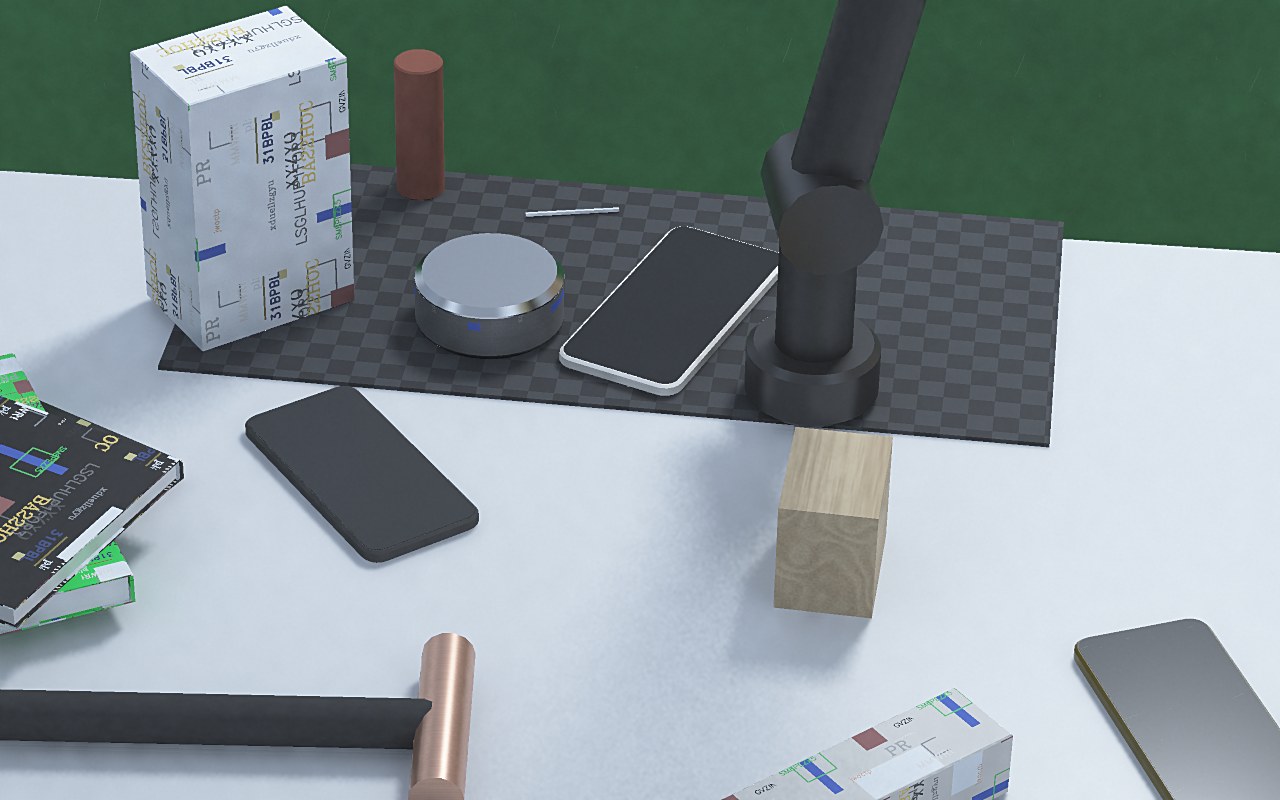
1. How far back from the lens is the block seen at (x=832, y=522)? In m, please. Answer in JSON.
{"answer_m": 1.91}
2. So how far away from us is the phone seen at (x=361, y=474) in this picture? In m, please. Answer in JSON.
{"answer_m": 2.02}
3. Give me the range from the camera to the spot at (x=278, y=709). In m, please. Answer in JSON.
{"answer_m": 1.84}
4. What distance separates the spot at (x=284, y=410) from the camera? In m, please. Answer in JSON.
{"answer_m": 2.07}
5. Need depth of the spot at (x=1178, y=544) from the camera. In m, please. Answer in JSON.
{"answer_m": 2.00}
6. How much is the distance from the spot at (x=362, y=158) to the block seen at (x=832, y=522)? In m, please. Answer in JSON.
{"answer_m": 0.85}
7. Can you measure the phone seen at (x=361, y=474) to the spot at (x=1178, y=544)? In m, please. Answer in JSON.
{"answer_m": 0.44}
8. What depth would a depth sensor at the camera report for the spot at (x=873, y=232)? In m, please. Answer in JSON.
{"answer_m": 2.01}
